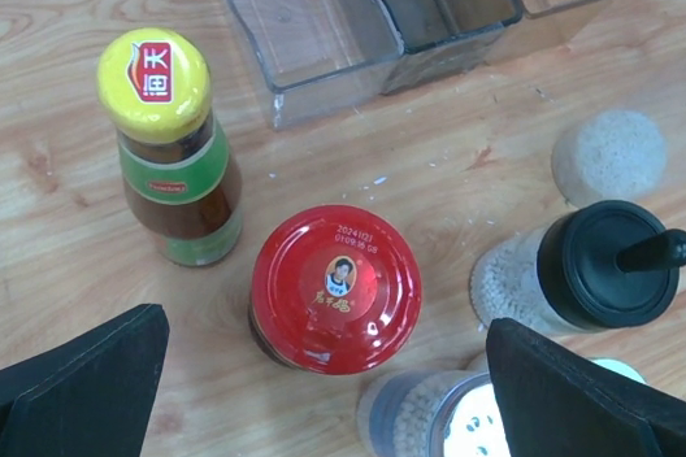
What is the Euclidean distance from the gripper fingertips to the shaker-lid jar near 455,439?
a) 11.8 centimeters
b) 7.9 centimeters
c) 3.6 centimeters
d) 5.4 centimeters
b
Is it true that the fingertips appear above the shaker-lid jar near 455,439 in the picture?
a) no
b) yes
b
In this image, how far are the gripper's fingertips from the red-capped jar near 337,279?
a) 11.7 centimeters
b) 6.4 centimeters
b
